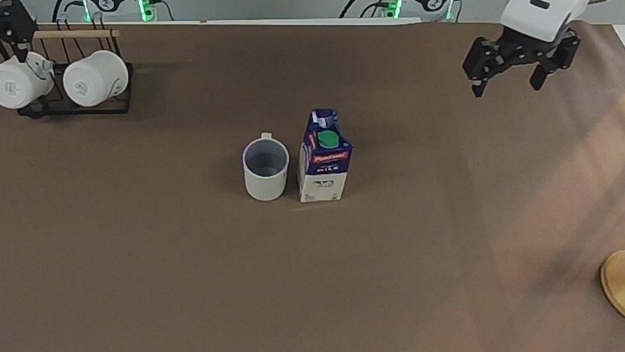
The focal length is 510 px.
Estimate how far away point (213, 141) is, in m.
1.049
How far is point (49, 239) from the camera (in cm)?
91.8
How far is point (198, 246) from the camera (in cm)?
91.8
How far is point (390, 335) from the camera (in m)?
0.836
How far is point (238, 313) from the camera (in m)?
0.849
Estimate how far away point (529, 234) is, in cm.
94.0
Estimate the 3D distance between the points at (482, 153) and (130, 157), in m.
0.705
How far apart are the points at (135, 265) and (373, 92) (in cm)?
60.7
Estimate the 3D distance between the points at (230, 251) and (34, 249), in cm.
34.5
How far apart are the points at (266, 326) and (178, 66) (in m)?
0.601
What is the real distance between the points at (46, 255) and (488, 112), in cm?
91.7
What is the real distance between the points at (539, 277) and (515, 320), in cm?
9.4
